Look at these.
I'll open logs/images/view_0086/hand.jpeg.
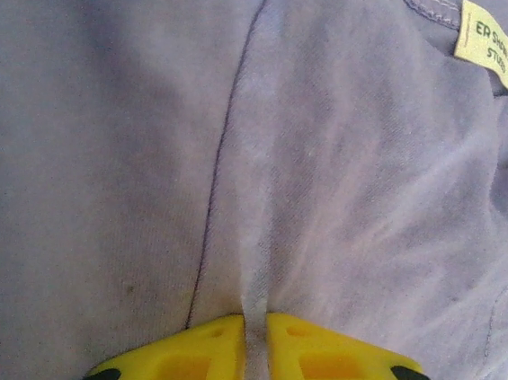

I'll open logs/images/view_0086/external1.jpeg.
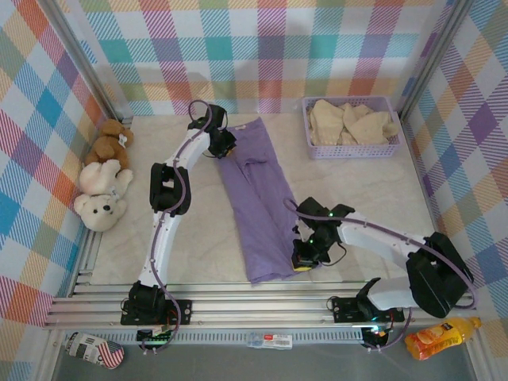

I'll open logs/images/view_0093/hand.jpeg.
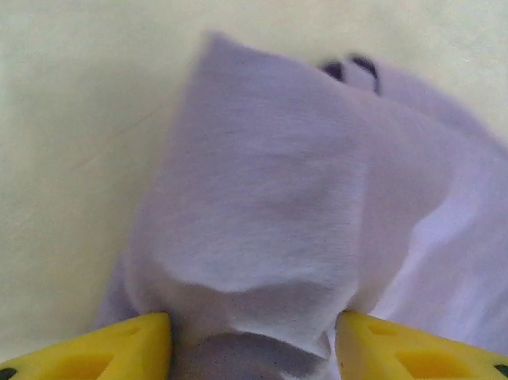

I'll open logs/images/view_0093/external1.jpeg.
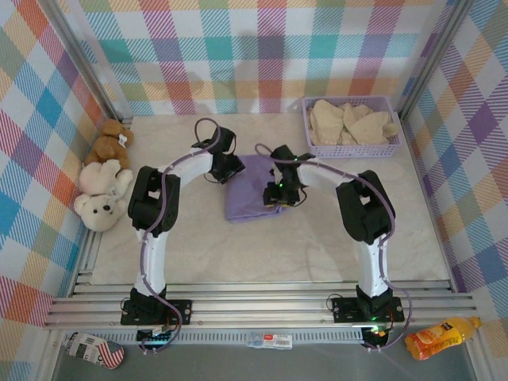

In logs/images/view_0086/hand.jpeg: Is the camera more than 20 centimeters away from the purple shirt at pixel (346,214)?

No

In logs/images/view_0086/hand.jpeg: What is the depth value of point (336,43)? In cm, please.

~8.8 centimeters

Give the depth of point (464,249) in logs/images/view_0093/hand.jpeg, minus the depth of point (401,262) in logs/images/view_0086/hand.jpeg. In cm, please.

3.0 centimeters

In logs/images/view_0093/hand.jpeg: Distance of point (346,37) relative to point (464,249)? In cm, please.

~10.3 centimeters

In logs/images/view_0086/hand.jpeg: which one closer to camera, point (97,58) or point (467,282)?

Point (97,58)

